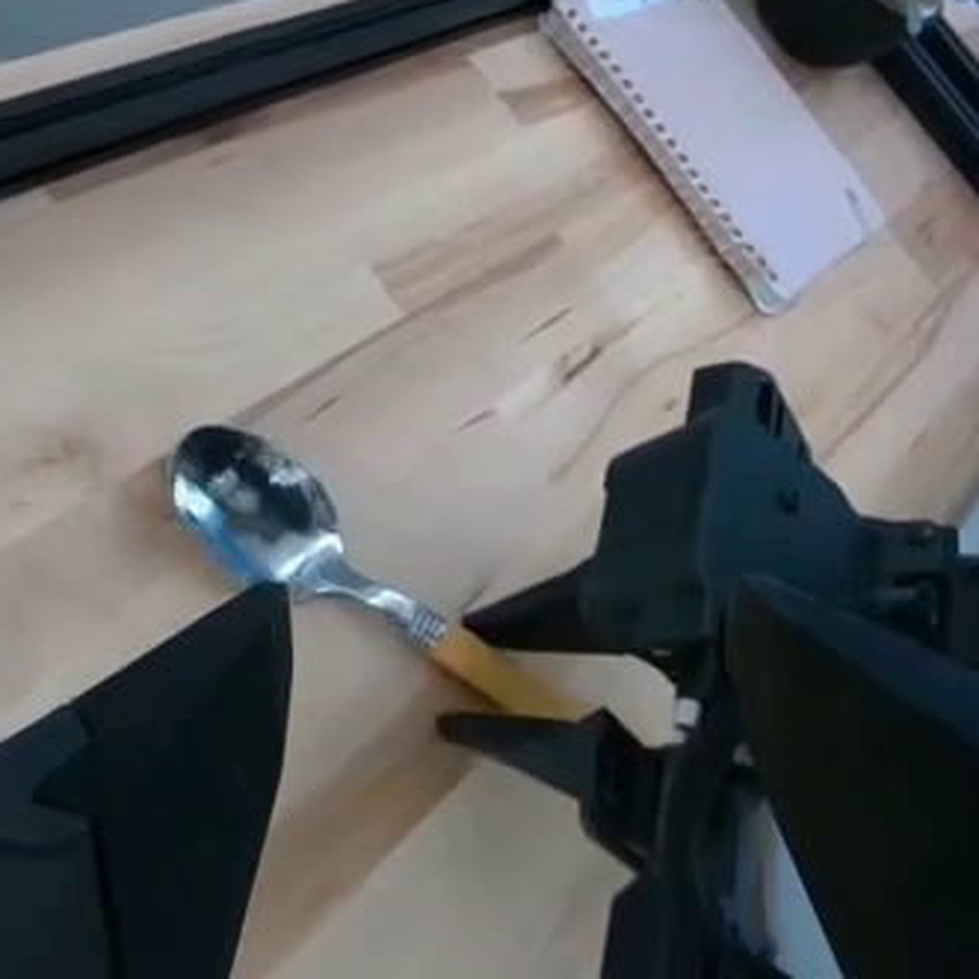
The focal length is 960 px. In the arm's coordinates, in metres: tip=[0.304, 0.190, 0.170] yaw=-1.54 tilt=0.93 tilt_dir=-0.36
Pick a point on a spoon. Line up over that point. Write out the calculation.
Spoon: pixel (323, 572)
Where the gripper would land: (155, 813)
Gap right in the picture ≈ 0.040 m
Gap up in the picture ≈ 0.073 m
Picture right, in the arm's axes = (cos(yaw), sin(yaw)) = (cos(-1.54), sin(-1.54)) = (0.031, -1.000)
Picture up, in the arm's axes = (-sin(yaw), cos(yaw)) = (1.000, 0.031)
Move = gap right × picture right + gap up × picture up = 0.040 × (0.031, -1.000) + 0.073 × (1.000, 0.031) = (0.074, -0.038) m
Target = tip + move = (0.304, 0.190) + (0.074, -0.038) = (0.378, 0.152) m
Length of the move = √(0.074² + (-0.038)²) = 0.083 m
Lined up to begin with (within 0.02 m)? 0.083 ≥ 0.02, so no
